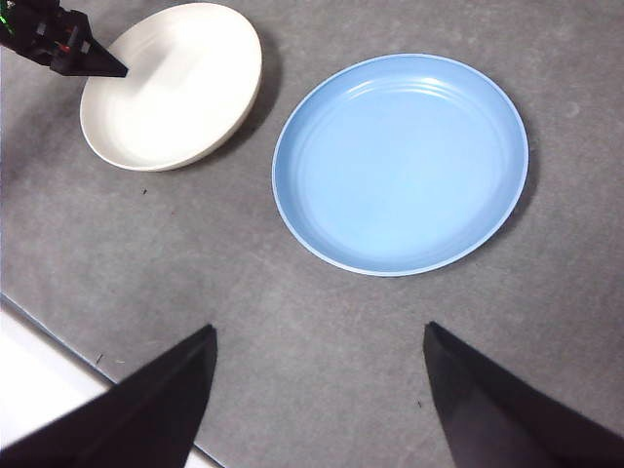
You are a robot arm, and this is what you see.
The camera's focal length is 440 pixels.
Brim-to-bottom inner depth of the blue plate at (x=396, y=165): 2.0cm
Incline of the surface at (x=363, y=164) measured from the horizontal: 3°
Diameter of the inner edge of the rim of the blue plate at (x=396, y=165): 18.3cm
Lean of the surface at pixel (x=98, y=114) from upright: 52°
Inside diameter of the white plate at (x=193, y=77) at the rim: 18.6cm
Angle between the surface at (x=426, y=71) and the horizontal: 38°
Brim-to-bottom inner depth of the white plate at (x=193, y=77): 2.2cm
